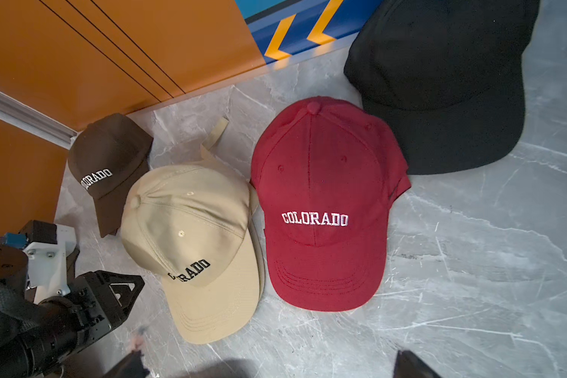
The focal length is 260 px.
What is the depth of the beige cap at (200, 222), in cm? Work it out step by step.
Physical size ≈ 22.4 cm
Opposite edges: (164, 167), (255, 307)
Apparent size = √((255 − 164)² + (307 − 167)²) = 167 px
Distance from the camera = focal length × physical size / apparent size = 260 × 22.4 / 167 = 34.9 cm
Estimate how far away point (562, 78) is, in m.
0.30
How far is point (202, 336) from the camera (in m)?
0.38
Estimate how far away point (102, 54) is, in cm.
49.0
